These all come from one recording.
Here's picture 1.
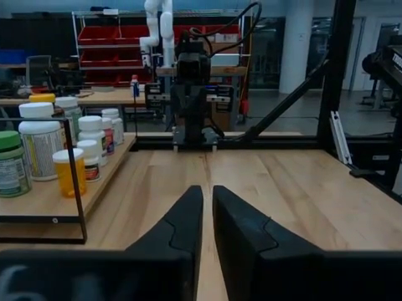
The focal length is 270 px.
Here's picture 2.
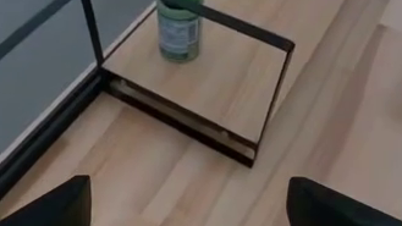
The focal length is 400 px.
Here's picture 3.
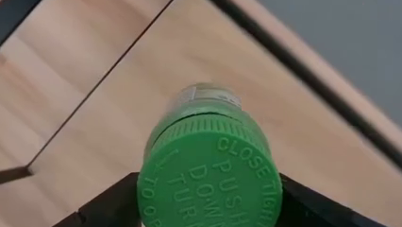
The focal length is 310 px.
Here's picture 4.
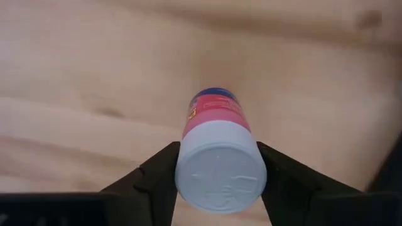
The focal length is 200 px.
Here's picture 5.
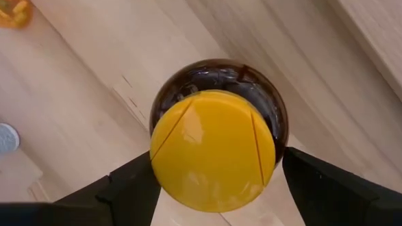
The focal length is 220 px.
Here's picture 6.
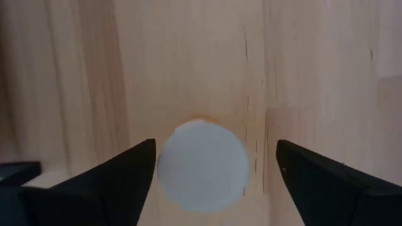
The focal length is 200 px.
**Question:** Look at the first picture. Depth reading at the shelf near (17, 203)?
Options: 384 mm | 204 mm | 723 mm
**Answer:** 384 mm

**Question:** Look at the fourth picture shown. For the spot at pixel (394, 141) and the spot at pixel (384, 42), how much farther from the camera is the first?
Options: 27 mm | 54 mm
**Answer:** 27 mm

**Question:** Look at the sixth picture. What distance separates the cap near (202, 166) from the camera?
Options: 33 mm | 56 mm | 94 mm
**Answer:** 94 mm

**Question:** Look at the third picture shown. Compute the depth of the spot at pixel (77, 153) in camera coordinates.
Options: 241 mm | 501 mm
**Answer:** 241 mm

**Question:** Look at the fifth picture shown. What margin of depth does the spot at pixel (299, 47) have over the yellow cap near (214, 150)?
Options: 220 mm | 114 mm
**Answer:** 114 mm

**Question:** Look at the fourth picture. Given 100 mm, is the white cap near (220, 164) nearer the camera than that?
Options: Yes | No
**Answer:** Yes

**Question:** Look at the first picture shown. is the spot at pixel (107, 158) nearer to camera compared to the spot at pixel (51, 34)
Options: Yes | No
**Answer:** Yes

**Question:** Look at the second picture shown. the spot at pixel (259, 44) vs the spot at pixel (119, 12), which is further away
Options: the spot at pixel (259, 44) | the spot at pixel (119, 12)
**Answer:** the spot at pixel (119, 12)

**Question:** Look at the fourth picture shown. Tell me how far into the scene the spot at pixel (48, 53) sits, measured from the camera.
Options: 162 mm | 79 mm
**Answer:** 162 mm

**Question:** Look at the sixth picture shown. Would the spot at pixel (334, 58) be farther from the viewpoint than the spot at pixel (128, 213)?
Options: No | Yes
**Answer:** Yes

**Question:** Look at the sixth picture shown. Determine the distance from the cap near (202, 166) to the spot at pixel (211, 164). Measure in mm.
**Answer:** 5 mm

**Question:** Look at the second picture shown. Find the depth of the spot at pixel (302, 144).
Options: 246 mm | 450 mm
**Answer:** 450 mm

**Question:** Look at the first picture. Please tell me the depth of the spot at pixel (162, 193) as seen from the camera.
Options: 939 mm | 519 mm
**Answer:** 519 mm

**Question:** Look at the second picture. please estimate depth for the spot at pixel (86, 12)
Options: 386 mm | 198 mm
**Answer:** 386 mm

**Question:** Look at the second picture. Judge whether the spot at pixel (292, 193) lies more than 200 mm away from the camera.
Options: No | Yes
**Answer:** No

